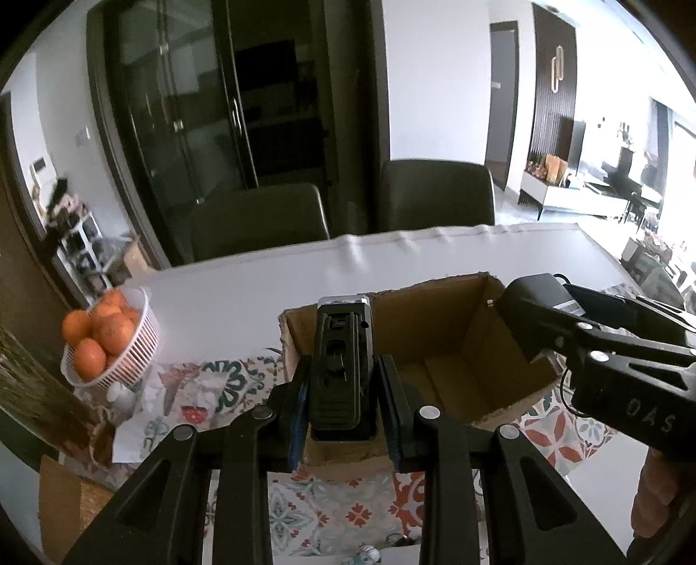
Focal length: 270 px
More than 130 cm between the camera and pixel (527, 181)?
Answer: Yep
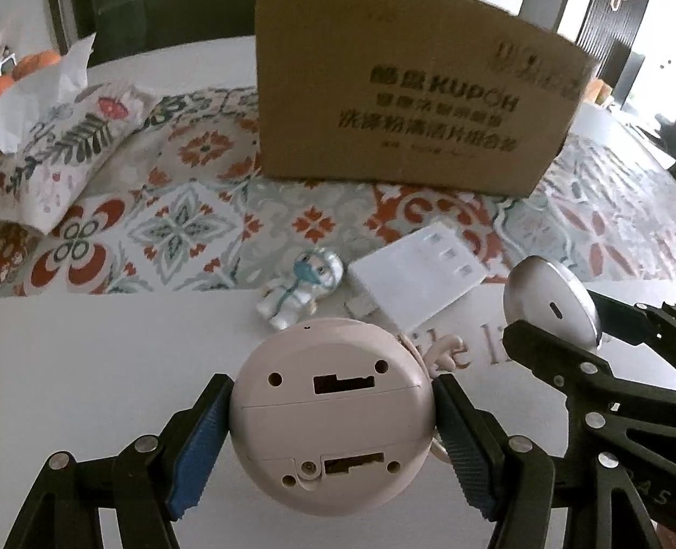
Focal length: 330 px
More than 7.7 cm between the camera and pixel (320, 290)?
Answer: Yep
